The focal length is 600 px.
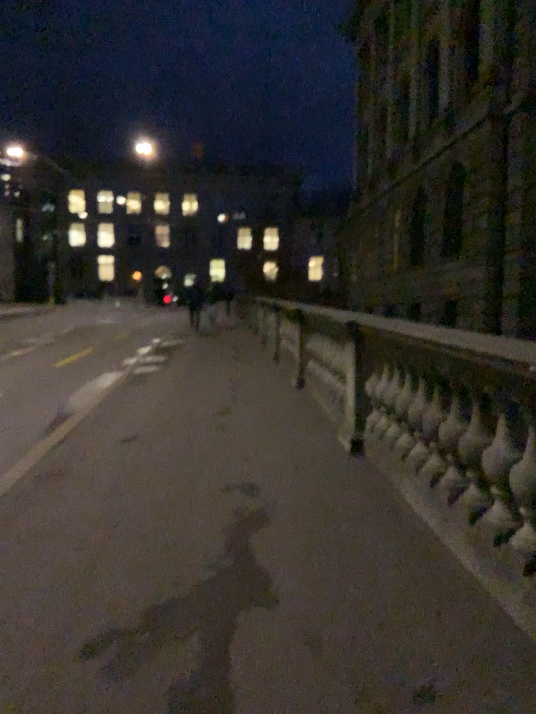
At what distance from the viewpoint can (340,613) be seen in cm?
241

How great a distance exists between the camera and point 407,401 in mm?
3904

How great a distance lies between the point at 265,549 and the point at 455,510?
979mm

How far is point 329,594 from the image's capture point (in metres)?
2.56

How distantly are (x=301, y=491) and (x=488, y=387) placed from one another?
1.51m

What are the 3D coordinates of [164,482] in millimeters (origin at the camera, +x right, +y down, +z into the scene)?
(-690, 902, 4078)

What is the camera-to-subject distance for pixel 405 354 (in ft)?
12.8

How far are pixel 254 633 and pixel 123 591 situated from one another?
0.67 meters

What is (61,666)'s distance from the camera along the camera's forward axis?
212 centimetres

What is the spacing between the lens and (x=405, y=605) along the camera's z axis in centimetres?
244

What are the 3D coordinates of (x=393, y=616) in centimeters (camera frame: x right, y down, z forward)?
(50, 105, 237)

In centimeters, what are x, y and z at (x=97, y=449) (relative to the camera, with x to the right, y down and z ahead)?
(-138, 82, 492)

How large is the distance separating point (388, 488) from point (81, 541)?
1881 mm

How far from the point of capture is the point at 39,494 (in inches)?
155

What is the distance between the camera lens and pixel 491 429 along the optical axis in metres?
2.72

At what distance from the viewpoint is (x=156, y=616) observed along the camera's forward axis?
2.42 m

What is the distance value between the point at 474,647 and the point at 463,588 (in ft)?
1.38
